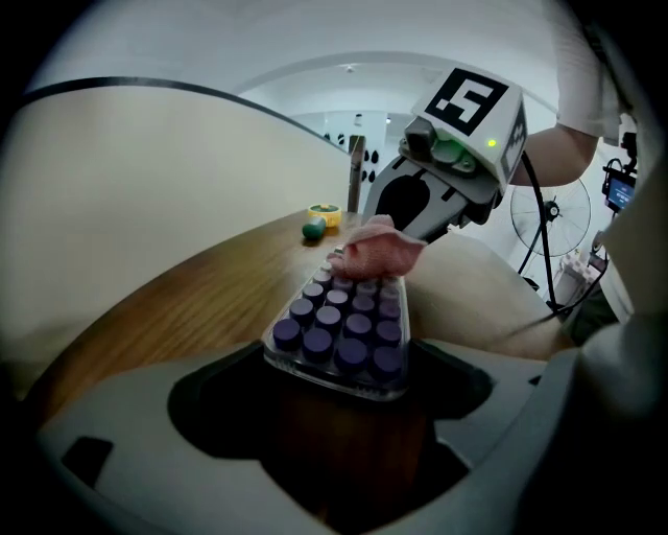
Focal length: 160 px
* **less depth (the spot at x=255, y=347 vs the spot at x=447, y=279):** the spot at x=255, y=347
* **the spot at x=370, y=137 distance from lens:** 244.0 centimeters
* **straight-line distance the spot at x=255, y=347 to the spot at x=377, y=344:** 7.7 centimeters
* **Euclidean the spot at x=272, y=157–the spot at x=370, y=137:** 311.7 centimeters
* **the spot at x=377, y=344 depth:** 9.6 centimeters
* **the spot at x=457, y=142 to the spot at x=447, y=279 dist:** 17.7 centimeters
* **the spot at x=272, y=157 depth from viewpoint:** 32.0 centimeters
